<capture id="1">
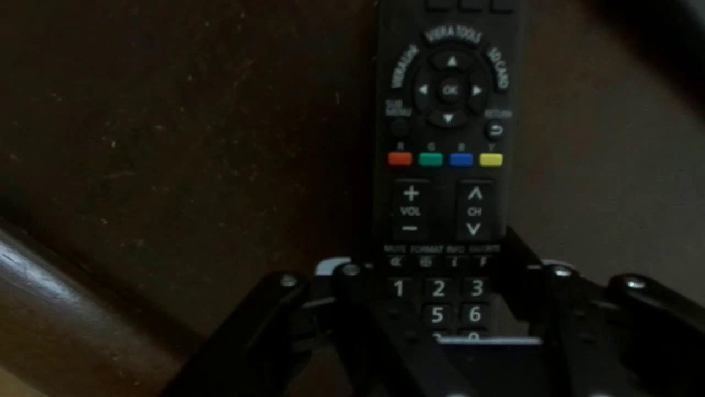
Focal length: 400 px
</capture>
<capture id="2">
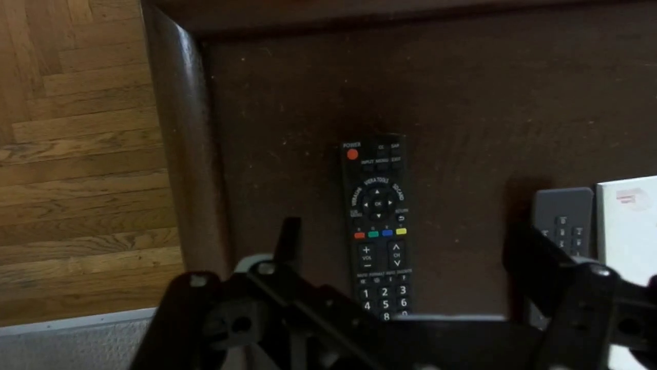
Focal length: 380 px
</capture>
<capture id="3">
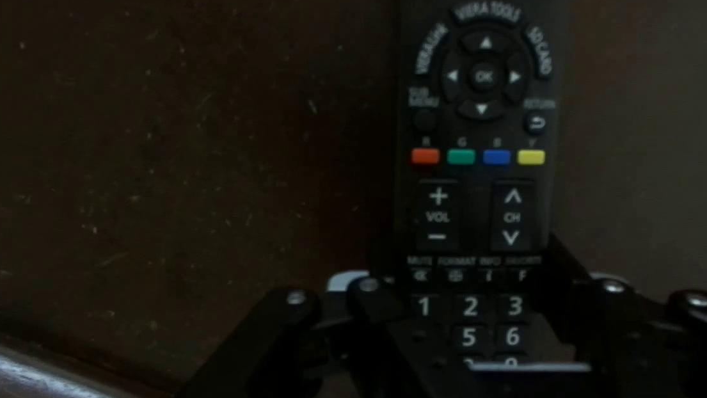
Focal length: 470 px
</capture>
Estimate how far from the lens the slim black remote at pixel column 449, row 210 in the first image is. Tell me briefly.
Approximately 0.145 m.
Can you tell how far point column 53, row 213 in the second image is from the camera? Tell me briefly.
Roughly 1.011 m from the viewpoint.
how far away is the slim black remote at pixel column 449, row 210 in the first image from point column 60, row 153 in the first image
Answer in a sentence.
I'd say 0.158 m.
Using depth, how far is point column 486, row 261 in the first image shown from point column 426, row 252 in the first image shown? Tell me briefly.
Around 0.022 m, point to point.
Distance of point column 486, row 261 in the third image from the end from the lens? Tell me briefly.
About 0.149 m from the camera.
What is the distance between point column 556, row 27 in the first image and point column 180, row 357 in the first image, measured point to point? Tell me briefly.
Best guess: 0.215 m.
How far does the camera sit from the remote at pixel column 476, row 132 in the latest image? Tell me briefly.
0.140 m or so.
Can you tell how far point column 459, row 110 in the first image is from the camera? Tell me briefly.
Around 0.139 m.
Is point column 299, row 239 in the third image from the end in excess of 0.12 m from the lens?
yep
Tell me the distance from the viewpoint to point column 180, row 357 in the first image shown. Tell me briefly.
0.176 m.
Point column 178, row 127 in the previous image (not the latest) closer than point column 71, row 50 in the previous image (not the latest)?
yep
